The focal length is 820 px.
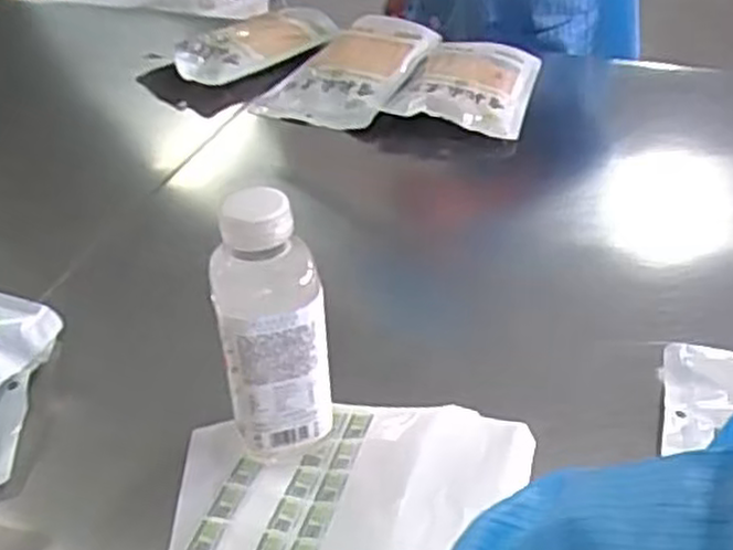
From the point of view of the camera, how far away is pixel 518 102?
1006 mm

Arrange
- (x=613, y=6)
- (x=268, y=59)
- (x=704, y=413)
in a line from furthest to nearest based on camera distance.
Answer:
(x=613, y=6)
(x=268, y=59)
(x=704, y=413)

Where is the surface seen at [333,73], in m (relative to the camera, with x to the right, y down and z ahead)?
(-0.040, -0.254, 1.059)

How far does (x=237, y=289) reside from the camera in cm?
49.2

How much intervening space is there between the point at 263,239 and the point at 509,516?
0.207m

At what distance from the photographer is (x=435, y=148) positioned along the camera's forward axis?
3.181 feet

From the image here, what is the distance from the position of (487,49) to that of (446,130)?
20.4 centimetres

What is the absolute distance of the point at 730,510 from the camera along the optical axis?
0.943ft

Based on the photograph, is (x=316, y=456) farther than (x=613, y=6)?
No

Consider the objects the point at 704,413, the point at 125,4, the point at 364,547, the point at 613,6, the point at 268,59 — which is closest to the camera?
the point at 364,547

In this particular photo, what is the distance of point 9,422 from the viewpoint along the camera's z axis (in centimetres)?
58.1

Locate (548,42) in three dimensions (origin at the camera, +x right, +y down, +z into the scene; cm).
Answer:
(28.9, -36.9, 131.0)

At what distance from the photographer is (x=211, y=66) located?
3.555 ft

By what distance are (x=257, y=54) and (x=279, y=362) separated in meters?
0.705

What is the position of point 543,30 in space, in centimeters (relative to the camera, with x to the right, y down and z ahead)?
(27.6, -38.0, 128.4)

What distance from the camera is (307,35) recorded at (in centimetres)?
114.5

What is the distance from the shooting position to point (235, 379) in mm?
512

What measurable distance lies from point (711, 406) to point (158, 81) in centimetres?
80.2

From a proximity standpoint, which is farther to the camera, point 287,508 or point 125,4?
point 125,4

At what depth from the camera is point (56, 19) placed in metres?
2.306

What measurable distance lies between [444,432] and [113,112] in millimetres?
2424

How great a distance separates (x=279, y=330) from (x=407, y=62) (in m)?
0.682
